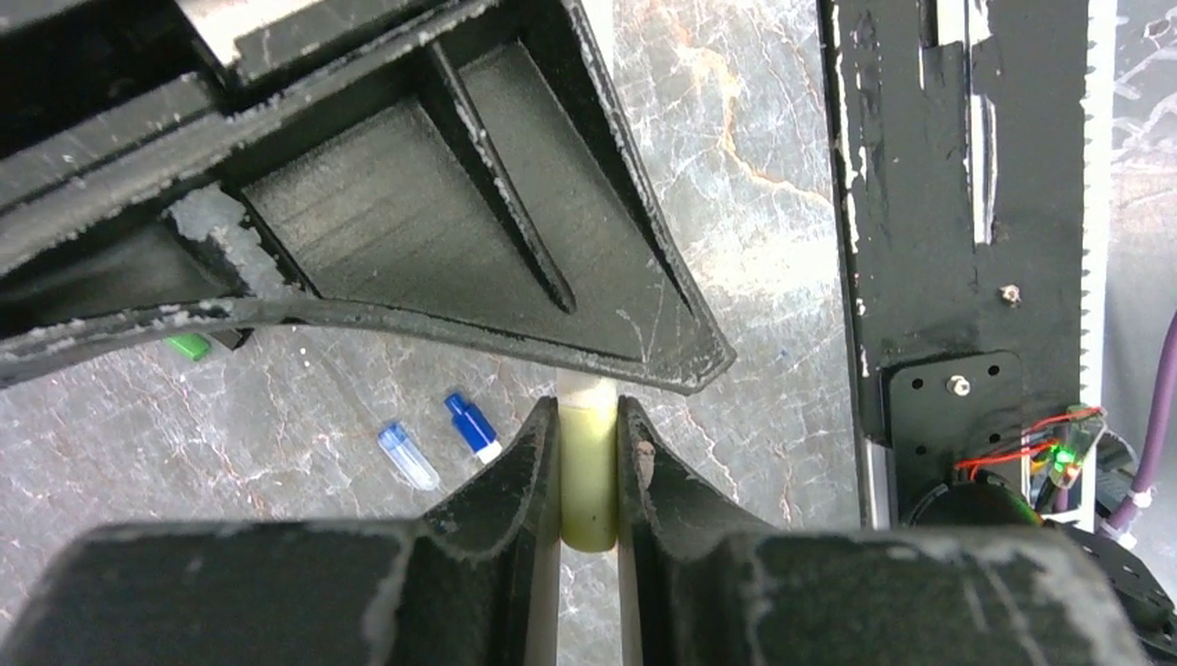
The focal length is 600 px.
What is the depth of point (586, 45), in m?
0.09
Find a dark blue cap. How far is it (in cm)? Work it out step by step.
Pixel: (468, 419)
Endpoints: (451, 396), (486, 444)
Apparent size = sqrt((486 - 451)**2 + (444 - 396)**2) = 59 px
True size ~ 3.2 cm
Depth = focal length * true size / apparent size = 600 * 3.2 / 59 = 32.5 cm
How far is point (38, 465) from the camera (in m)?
0.35
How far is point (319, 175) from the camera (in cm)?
9.1
